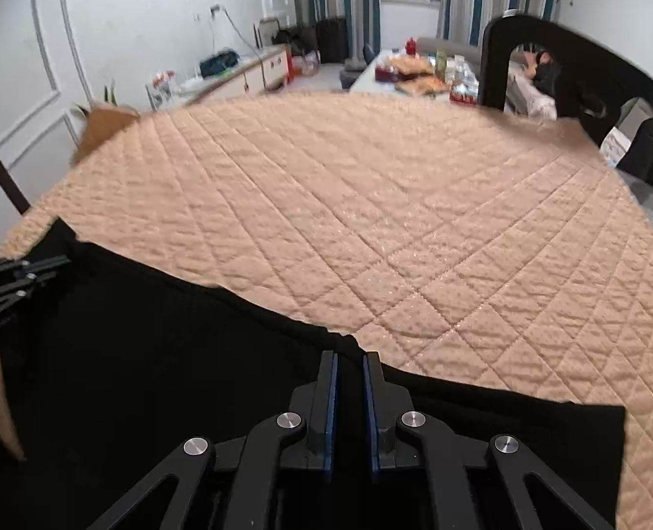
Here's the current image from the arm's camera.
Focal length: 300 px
Give me the range from the camera to point <358, 247>. -> about 0.196 m
What's the range from the camera to point <398, 390>? -> about 0.086 m
Tell which is farther away: point <96, 340> or point <291, 191>. -> point <291, 191>
Estimate the camera's range to point <598, 241>. -> about 0.184 m
